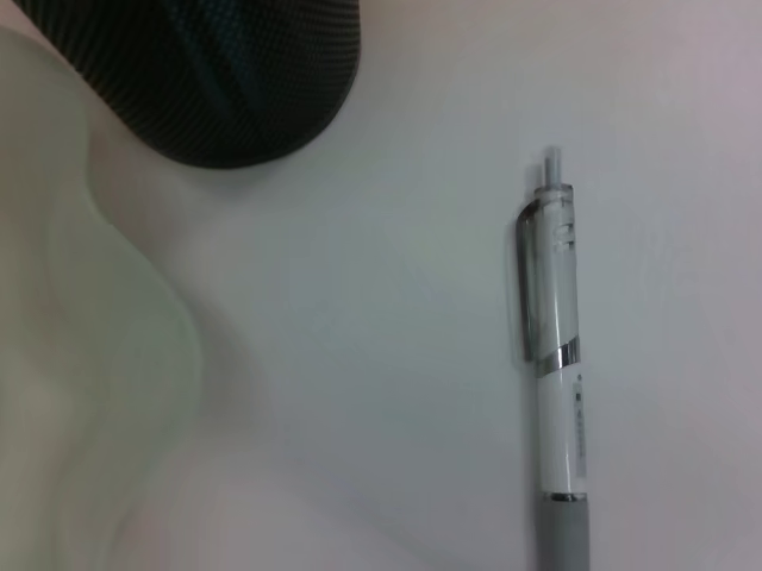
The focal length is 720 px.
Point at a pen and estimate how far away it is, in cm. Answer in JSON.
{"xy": [545, 244], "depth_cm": 20.6}
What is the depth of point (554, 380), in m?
0.20
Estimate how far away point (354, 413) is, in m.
0.21
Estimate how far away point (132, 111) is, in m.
0.19
